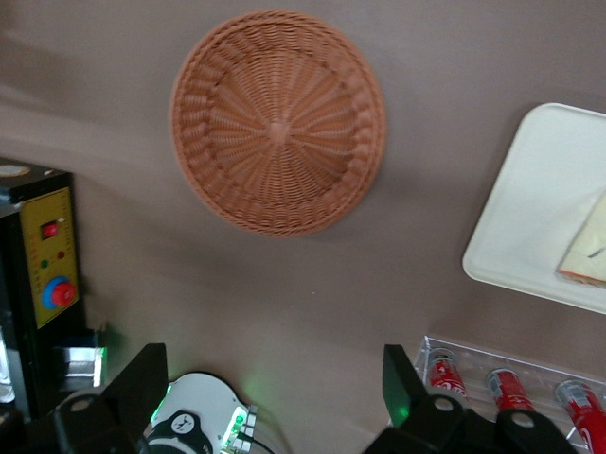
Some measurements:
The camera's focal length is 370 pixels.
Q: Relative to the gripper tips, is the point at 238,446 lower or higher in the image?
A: lower
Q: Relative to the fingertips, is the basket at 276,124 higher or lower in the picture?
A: higher
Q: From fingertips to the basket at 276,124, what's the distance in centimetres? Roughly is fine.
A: 42 centimetres
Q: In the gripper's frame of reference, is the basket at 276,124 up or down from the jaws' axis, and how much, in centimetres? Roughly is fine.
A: up by 14 centimetres
